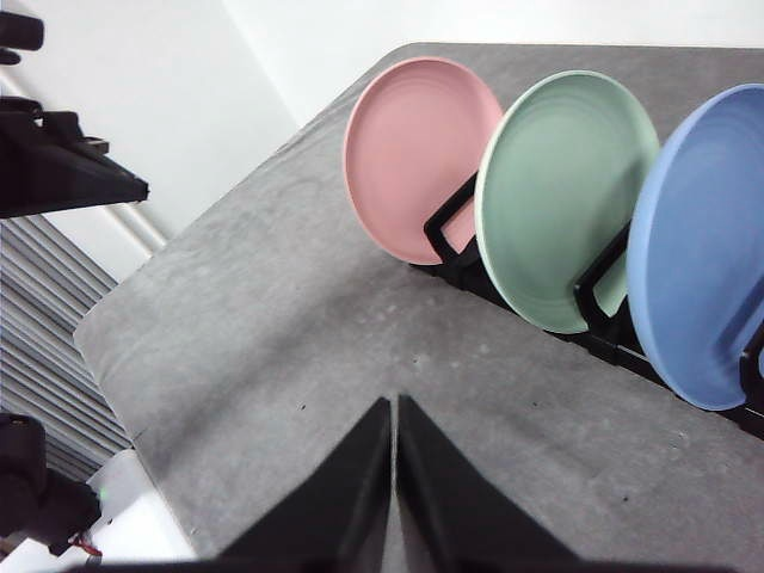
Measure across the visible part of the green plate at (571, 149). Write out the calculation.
Real span ~ 18.7 cm
Opposite edges: (510, 304), (601, 75)
Span in the image = sqrt((601 - 510)**2 + (304 - 75)**2) = 246 px
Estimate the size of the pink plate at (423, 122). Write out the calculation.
Real span ~ 18.6 cm
Opposite edges: (374, 238), (449, 61)
Span in the image = sqrt((449 - 374)**2 + (238 - 61)**2) = 192 px
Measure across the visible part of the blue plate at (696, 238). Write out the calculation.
Real span ~ 16.9 cm
Opposite edges: (695, 111), (695, 404)
Span in the image = 404 - 111 = 293 px
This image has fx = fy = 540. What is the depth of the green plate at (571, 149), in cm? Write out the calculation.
Depth = focal length * real span / span in the image = 540 * 18.7 / 246 = 41.0 cm
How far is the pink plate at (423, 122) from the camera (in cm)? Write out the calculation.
Depth = focal length * real span / span in the image = 540 * 18.6 / 192 = 52.3 cm
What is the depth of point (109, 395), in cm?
68.3
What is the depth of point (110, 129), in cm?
141.0
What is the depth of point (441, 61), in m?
0.52
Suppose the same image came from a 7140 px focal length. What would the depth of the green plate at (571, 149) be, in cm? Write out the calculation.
Depth = focal length * real span / span in the image = 7140 * 18.7 / 246 = 542.8 cm
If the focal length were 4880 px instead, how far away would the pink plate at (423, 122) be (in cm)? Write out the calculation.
Depth = focal length * real span / span in the image = 4880 * 18.6 / 192 = 472.8 cm
